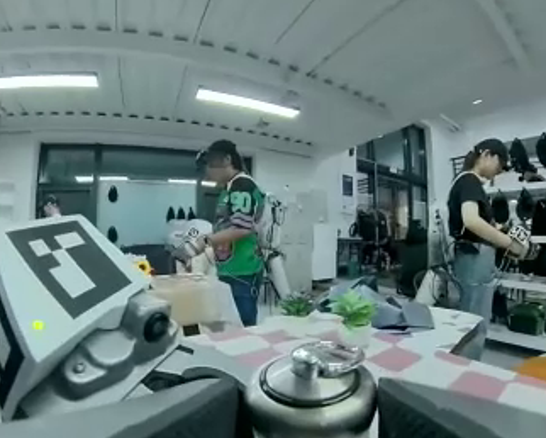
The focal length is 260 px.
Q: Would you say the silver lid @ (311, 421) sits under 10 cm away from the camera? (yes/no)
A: yes
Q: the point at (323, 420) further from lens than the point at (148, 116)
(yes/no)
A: no
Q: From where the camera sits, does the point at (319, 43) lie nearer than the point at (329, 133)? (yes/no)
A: yes
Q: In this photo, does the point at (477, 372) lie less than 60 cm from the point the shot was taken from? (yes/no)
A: yes
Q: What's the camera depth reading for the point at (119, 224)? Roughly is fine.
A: The camera is 378 cm from the point at (119, 224).
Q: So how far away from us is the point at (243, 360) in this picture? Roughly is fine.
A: About 37 cm.
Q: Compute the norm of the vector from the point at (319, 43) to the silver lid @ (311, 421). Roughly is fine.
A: approx 283 cm
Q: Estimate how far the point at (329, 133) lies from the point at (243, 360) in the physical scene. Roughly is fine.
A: About 438 cm.
